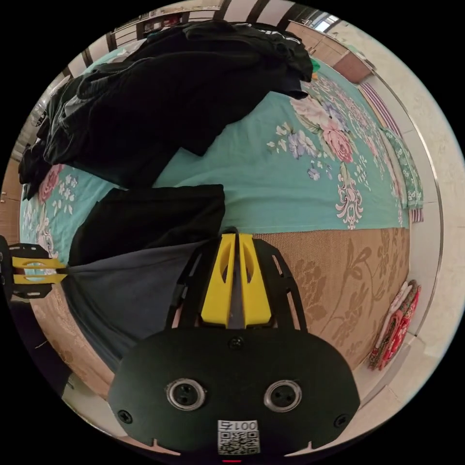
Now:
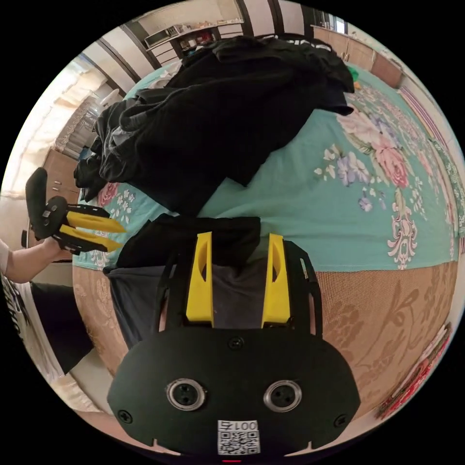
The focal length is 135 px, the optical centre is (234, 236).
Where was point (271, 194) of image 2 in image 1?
[228, 164]
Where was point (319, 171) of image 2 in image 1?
[272, 144]
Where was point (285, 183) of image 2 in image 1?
[241, 153]
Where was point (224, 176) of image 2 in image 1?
[178, 146]
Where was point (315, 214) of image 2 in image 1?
[270, 181]
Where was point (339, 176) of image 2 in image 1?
[290, 149]
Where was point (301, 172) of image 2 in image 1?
[255, 144]
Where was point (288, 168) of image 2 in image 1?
[244, 140]
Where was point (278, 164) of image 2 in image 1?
[234, 136]
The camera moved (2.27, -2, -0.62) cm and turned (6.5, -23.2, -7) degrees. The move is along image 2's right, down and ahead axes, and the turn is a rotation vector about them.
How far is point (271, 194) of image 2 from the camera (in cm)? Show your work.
In image 1: (228, 164)
Lens distortion: too large to triangulate
Estimated depth ~ 17.8 cm
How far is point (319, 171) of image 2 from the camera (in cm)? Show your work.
In image 1: (272, 144)
Lens distortion: too large to triangulate
Estimated depth ~ 16.5 cm
